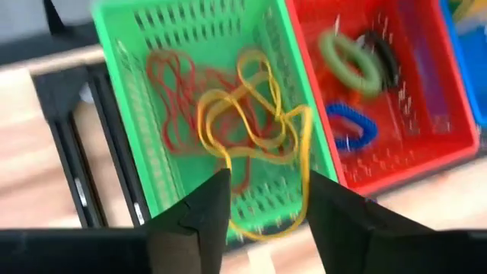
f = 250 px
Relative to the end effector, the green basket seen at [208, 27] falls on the left.
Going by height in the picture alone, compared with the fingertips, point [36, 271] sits lower.
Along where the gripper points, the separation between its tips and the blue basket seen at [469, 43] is 17 centimetres.
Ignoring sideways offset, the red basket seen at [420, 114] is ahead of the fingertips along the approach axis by 10 centimetres.
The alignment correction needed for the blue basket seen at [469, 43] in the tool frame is 21 centimetres to the right and 6 centimetres up.
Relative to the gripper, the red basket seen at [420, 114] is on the right.
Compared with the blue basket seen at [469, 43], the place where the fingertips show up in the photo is lower.
